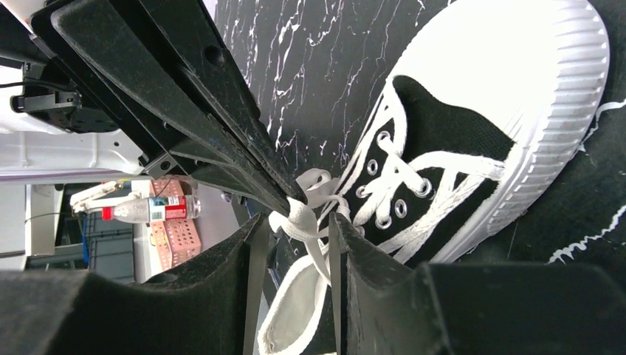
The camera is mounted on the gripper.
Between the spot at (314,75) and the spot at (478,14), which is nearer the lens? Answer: The spot at (478,14).
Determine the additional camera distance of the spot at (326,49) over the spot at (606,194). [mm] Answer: 167 mm.
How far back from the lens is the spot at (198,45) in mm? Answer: 141 mm.
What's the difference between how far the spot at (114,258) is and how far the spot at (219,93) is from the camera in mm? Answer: 2979 mm.
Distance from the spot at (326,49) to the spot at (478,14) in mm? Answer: 181 mm.
